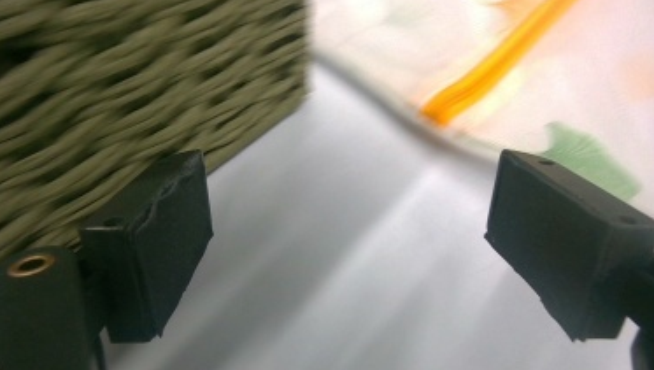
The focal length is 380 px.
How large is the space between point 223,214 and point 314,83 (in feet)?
0.24

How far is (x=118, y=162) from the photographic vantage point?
0.350 feet

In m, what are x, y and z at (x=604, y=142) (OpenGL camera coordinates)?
(0.119, 0.018, -0.163)

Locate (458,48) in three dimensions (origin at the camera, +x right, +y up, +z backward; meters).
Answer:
(0.065, 0.067, -0.188)

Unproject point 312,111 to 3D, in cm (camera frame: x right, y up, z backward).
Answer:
(-0.6, 3.1, -16.2)

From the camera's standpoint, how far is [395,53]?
183 mm

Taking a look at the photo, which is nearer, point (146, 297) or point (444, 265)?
point (146, 297)

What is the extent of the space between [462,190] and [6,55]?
0.14m

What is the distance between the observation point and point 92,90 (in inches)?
3.49

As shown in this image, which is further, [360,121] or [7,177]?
[360,121]

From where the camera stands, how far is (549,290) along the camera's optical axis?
83 mm

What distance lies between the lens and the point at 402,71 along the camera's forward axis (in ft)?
0.58

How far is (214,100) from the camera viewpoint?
0.12m

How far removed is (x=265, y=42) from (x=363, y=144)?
2.18 inches

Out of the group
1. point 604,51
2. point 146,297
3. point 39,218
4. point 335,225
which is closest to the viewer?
point 146,297

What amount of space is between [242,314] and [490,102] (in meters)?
0.14

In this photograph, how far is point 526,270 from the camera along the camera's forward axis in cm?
8.9

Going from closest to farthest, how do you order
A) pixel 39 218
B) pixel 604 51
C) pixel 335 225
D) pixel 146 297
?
pixel 146 297 → pixel 39 218 → pixel 335 225 → pixel 604 51

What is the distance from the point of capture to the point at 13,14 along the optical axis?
6.9 cm

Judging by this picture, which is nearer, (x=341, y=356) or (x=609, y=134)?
(x=341, y=356)

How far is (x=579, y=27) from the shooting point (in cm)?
20.3

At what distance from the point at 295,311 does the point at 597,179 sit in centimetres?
13.0

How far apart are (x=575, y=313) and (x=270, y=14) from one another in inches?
4.38
